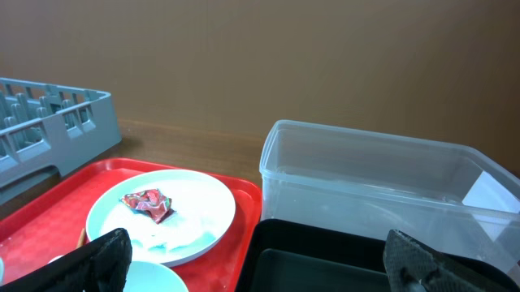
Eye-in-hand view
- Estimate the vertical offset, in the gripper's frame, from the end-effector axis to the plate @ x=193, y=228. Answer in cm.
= 17.1 down
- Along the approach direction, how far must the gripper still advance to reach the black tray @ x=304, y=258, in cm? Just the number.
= 16.1
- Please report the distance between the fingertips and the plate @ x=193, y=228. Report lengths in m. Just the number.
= 0.273
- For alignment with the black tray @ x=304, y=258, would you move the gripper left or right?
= right
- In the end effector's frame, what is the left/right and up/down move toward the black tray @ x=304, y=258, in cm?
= 5.6 right and 18.6 down
